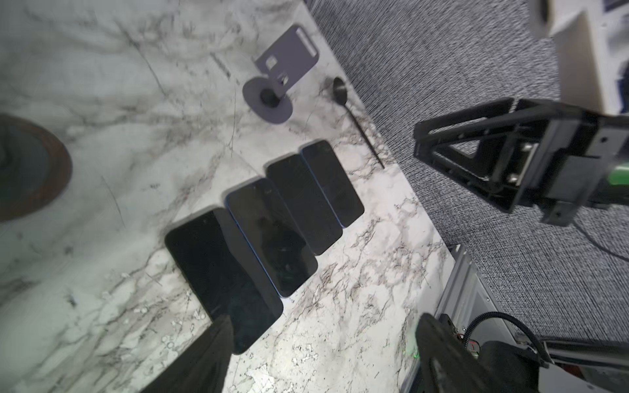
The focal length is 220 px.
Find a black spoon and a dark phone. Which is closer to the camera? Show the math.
Black spoon: pixel (339, 89), depth ~ 46.1 cm
Dark phone: pixel (208, 247), depth ~ 24.9 cm
Comparison: 24.9 < 46.1
Answer: dark phone
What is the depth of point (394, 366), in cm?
34.8
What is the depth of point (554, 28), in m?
0.133
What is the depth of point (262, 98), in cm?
36.0
